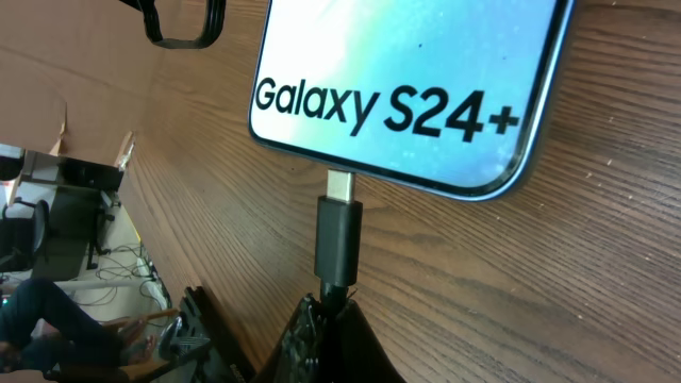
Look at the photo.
Question: Which one is more distant from the lens: pixel (399, 214) or pixel (536, 213)? Tell me briefly.
Answer: I'd go with pixel (399, 214).

Question: Range to pixel (581, 55)? Tell me briefly.
Answer: It's roughly 19.1 cm from the lens.

Question: How far off is pixel (367, 338) from whoever took this picture? Tell me briefly.
Answer: About 6.8 cm.

Question: How far away does pixel (234, 20) sit from the point where this was shot? Tell me briefly.
Answer: The camera is 47.4 cm from pixel (234, 20).

Question: I wonder if pixel (57, 183) is further away from the camera than pixel (361, 20). Write 1 for yes and 0 for no.
Answer: 1

